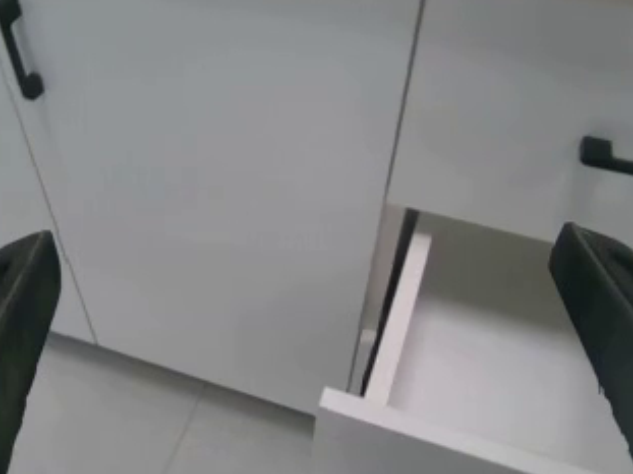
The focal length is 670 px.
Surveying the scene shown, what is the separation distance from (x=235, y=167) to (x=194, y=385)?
0.545 meters

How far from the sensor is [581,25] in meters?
0.471

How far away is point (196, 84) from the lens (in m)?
0.597

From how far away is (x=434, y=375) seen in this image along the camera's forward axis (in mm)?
711

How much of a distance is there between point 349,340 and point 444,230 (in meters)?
0.181

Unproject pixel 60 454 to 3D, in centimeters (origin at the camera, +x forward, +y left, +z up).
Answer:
(99.2, 40.0, -33.6)

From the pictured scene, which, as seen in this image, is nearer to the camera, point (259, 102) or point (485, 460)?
point (485, 460)

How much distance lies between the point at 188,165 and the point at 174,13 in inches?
6.44

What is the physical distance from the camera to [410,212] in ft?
2.202

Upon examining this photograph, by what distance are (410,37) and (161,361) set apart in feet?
2.095

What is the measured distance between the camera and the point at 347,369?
33.23 inches

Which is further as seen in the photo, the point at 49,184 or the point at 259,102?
the point at 49,184

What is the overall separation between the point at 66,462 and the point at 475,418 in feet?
2.110

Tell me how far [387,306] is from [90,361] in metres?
0.584

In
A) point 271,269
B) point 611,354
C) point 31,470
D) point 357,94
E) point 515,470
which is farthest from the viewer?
point 31,470

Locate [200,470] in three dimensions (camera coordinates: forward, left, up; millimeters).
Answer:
(994, 180, -355)

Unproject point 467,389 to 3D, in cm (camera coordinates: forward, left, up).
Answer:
(70.3, -15.2, -15.8)

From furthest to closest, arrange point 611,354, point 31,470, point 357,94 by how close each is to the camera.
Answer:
1. point 31,470
2. point 357,94
3. point 611,354

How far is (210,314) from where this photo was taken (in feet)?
2.770

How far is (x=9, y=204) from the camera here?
80.3cm

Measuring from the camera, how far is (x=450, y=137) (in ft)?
1.850

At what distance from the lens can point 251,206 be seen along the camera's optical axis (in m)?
0.687

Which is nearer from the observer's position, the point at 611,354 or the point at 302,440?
the point at 611,354
